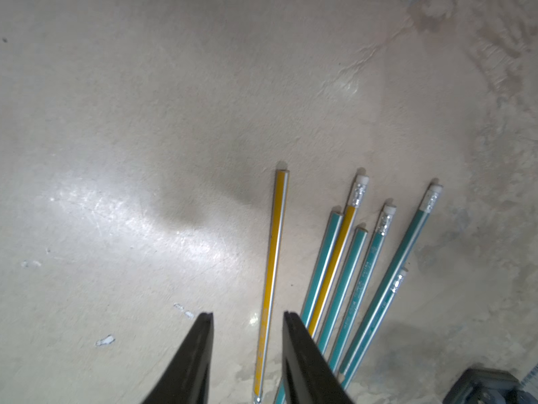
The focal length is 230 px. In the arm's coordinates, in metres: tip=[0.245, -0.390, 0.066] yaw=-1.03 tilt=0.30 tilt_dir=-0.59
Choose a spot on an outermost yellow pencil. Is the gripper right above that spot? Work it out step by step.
Outermost yellow pencil: pixel (272, 251)
Going straight down, the gripper lands at: (231, 259)
Gap right in the picture ≈ 0.027 m
Gap up in the picture ≈ 0.002 m
Picture right, in the arm's axes = (cos(yaw), sin(yaw)) = (cos(-1.03), sin(-1.03)) = (0.515, -0.857)
Picture up, in the arm's axes = (-sin(yaw), cos(yaw)) = (0.857, 0.515)
Move = gap right · picture right + gap up · picture up = 0.027 · (0.515, -0.857) + 0.002 · (0.857, 0.515) = (0.016, -0.022) m
New position = tip + move = (0.245, -0.390) + (0.016, -0.022) = (0.261, -0.412) m
Distance to move = √(0.016² + (-0.022)²) = 0.027 m
Lined up (within 0.02 m)? 0.027 ≥ 0.02, so no
